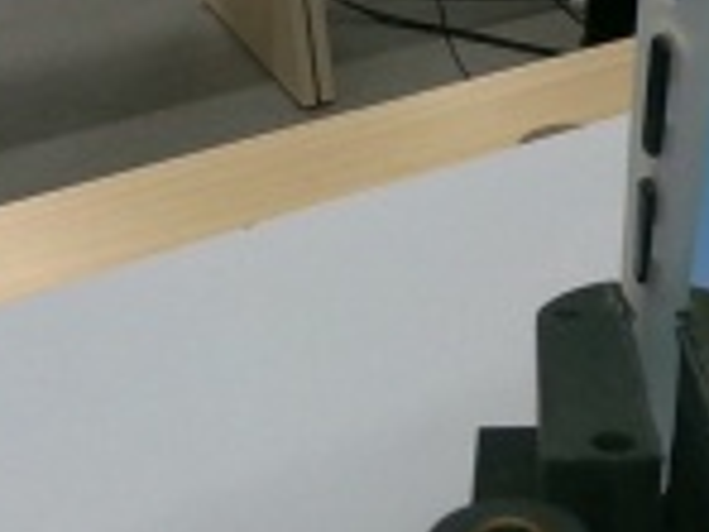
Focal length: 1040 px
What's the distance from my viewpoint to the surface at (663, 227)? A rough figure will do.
4 inches
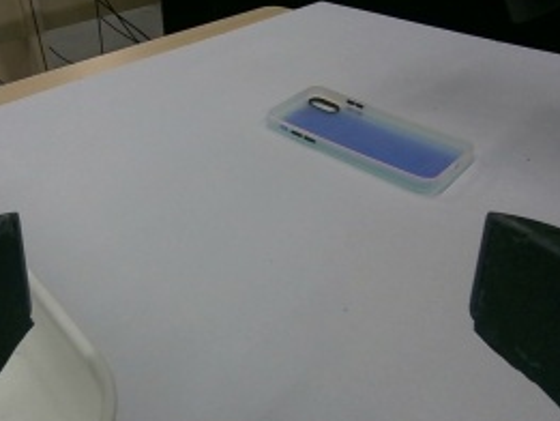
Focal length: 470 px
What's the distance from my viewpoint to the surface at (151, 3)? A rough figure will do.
73 inches
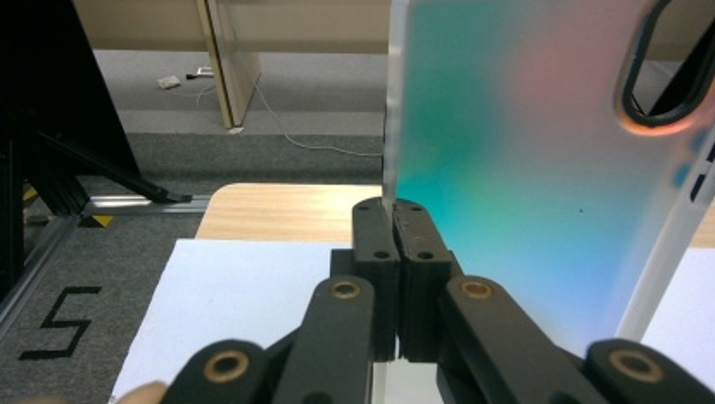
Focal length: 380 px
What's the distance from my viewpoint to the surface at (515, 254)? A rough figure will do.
6 inches
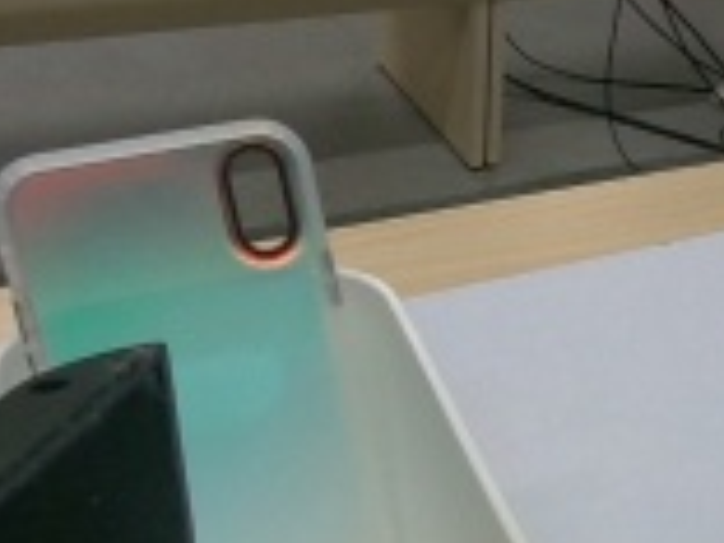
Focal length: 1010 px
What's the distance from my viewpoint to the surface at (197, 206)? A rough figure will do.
10 inches
